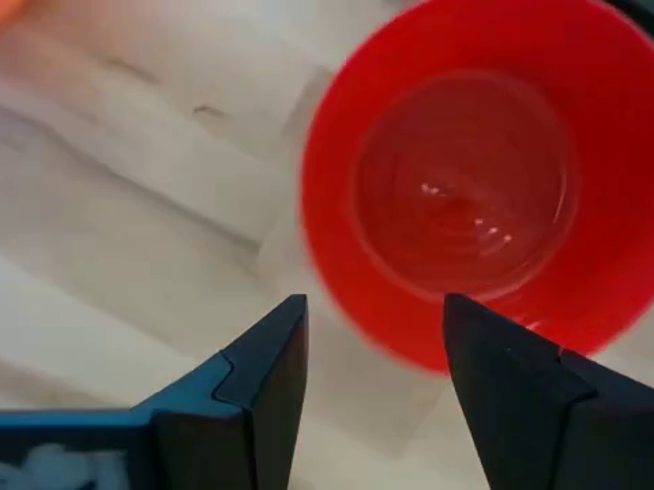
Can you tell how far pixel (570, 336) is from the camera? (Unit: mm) 140 mm
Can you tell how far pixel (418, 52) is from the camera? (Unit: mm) 138 mm
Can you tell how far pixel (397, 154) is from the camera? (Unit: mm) 167 mm
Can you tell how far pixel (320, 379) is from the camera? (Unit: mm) 187 mm
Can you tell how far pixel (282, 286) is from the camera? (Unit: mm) 182 mm
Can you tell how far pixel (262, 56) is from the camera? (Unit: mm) 168 mm
